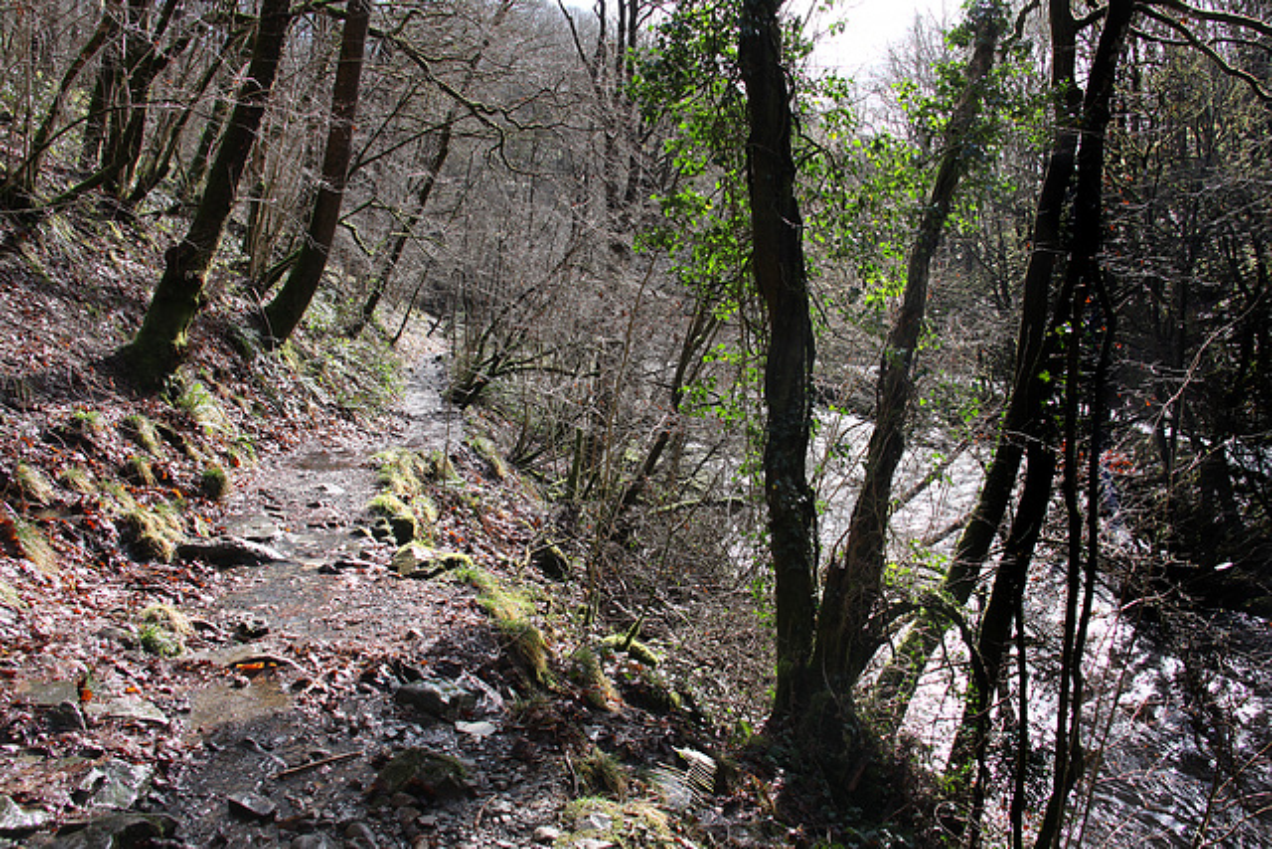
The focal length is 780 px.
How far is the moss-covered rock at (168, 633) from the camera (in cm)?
431.4
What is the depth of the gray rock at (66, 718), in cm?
332.4
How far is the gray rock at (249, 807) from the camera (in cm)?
319.9
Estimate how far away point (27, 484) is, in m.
4.865
